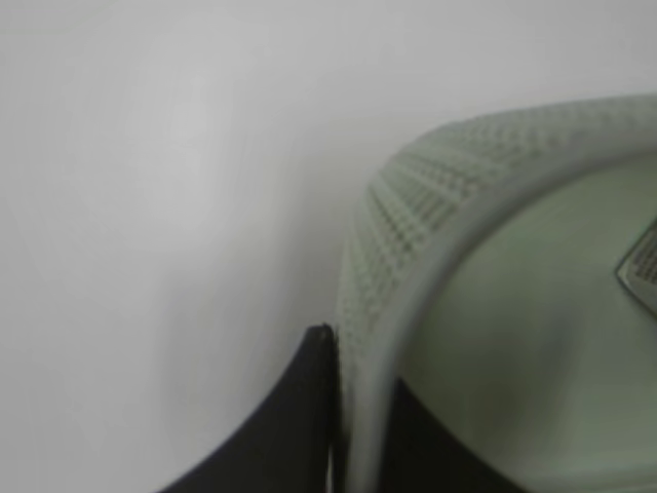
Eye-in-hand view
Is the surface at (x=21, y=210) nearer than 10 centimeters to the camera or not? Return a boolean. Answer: False
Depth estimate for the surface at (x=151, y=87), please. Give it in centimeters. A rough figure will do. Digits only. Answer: 19
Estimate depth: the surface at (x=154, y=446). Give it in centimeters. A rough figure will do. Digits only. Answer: 21
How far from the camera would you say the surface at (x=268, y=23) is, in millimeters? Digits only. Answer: 196
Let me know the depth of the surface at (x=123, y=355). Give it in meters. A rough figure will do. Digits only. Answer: 0.21
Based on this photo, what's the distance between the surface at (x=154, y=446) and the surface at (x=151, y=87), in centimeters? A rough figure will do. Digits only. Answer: 15
